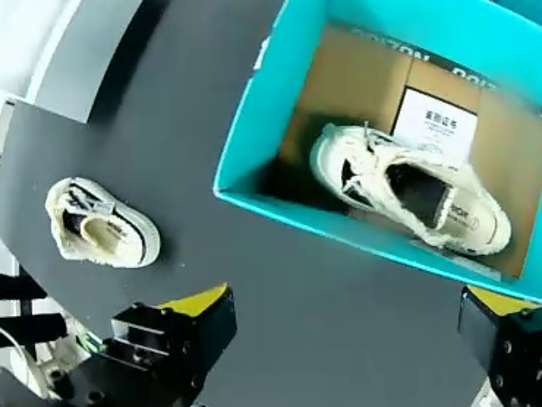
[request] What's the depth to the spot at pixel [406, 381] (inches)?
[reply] 14.6
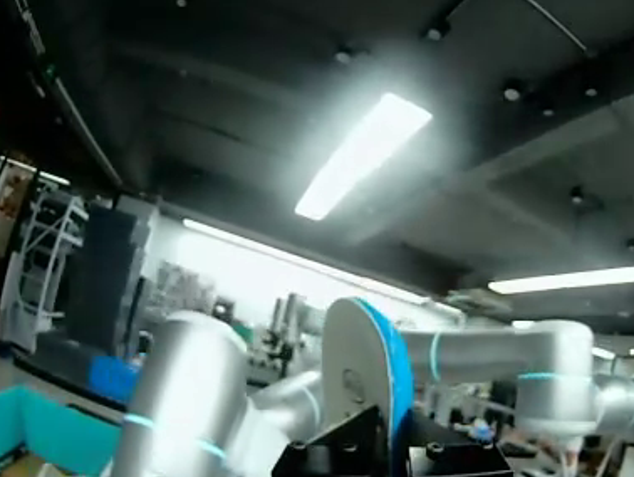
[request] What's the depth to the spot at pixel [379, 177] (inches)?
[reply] 135.7
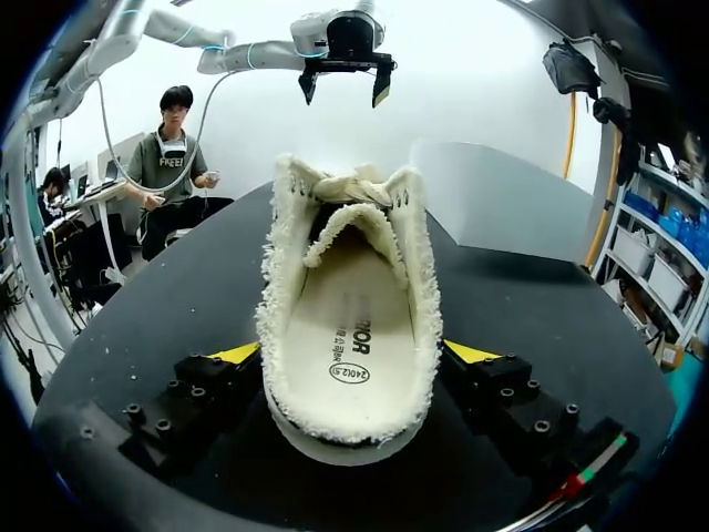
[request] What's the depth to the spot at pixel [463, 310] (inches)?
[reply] 7.0
